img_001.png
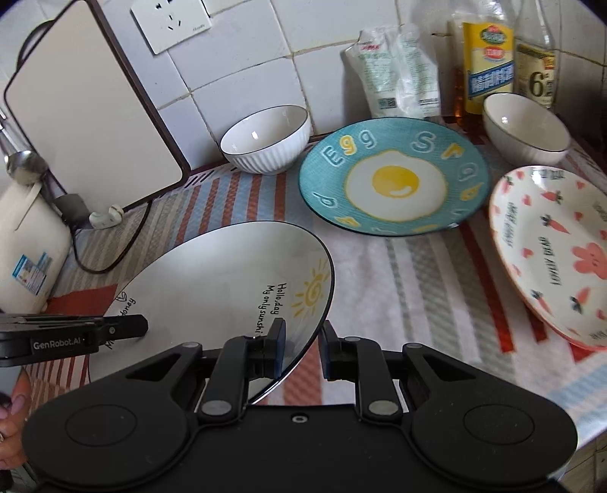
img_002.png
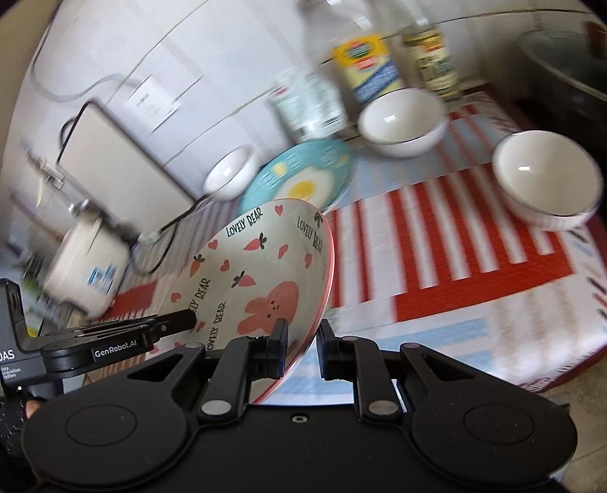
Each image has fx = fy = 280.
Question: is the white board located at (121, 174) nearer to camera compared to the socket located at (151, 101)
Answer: No

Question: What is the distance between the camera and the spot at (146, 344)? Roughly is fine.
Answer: 20 centimetres, roughly.

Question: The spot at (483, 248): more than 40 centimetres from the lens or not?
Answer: No

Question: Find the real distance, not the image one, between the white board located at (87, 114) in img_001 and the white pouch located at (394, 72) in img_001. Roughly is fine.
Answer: Around 44 centimetres, point to point.

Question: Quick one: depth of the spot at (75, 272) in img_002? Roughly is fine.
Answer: Maybe 56 centimetres.

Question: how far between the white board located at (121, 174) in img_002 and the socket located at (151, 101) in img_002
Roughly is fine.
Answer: Roughly 21 centimetres.

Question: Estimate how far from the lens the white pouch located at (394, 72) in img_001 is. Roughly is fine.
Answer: 28 centimetres from the camera.

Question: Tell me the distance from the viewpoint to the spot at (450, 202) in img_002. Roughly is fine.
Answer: Its depth is about 28 centimetres.

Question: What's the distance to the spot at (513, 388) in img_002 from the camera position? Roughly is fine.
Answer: 5 centimetres.

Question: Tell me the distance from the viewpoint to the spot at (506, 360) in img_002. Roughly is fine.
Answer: The spot at (506, 360) in img_002 sits about 18 centimetres away.

